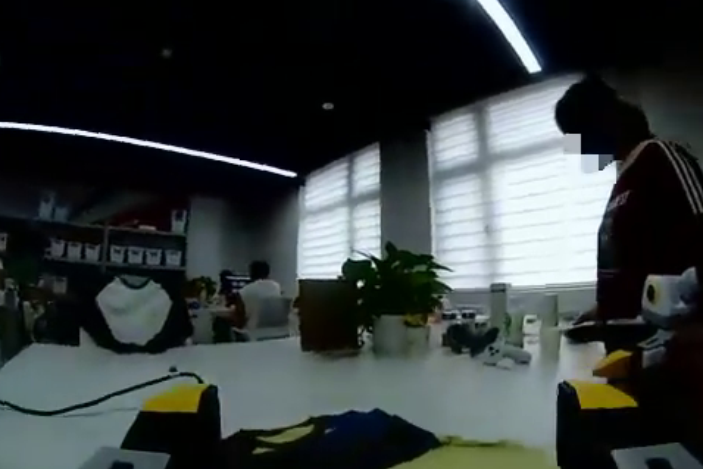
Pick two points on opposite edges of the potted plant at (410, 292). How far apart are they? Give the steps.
True size ≈ 29.3 cm
Edge pixels: (358, 311), (441, 282)
Size in the image = √((441 − 358)² + (311 − 282)²) = 88 px
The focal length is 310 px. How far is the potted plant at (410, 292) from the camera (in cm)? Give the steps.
Depth = focal length × true size / size in the image = 310 × 29.3 / 88 = 103.2 cm
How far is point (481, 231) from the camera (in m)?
2.602
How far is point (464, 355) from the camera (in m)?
0.899
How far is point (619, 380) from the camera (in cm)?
24.5
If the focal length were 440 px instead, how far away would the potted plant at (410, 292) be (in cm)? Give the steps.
Depth = focal length × true size / size in the image = 440 × 29.3 / 88 = 146.5 cm
